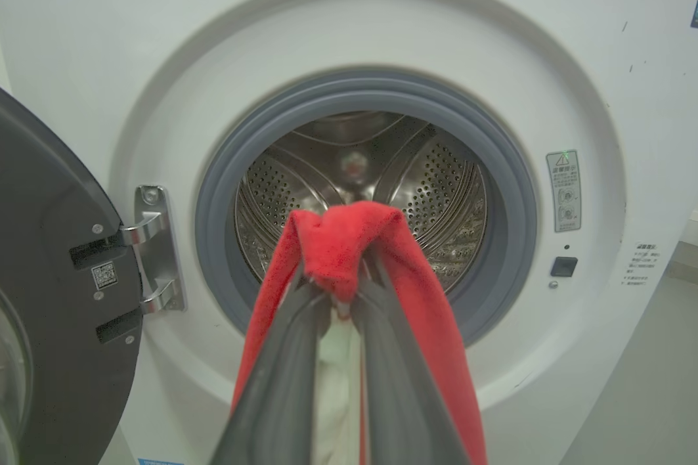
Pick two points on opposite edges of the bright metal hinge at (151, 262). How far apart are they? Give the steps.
True size ≈ 12.5 cm
Edge pixels: (138, 186), (160, 310)
Size in the image = sqrt((160 - 138)^2 + (310 - 186)^2) = 126 px
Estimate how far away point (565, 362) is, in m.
0.36
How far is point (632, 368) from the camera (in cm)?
81.1
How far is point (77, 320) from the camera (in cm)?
25.8
